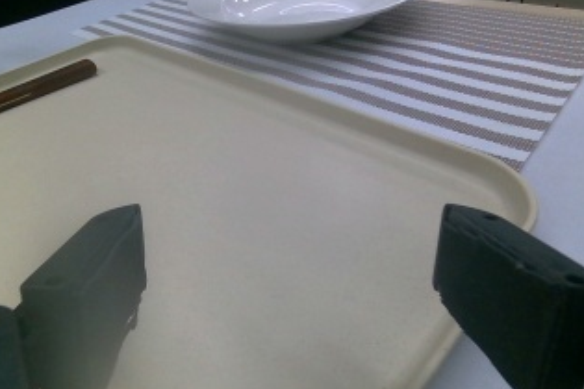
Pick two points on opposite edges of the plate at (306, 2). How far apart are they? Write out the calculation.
Physical span ≈ 16.0 cm
Edge pixels: (190, 11), (384, 11)
Span in the image = 384 - 190 = 194 px
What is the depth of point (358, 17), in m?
0.291
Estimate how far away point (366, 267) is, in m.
0.159
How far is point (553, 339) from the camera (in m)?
0.064
